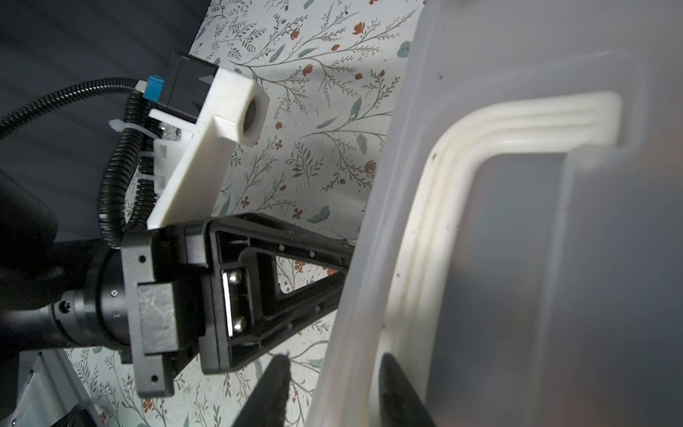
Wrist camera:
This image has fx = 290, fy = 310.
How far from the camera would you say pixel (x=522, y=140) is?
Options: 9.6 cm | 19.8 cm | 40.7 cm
9.6 cm
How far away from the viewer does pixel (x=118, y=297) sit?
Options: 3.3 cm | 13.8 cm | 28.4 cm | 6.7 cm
13.8 cm
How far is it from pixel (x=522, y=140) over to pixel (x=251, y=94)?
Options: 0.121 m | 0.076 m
0.121 m
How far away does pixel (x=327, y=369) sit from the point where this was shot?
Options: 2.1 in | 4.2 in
4.2 in
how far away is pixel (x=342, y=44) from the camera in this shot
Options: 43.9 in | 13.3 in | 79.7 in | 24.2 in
13.3 in
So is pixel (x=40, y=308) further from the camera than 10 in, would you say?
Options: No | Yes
No
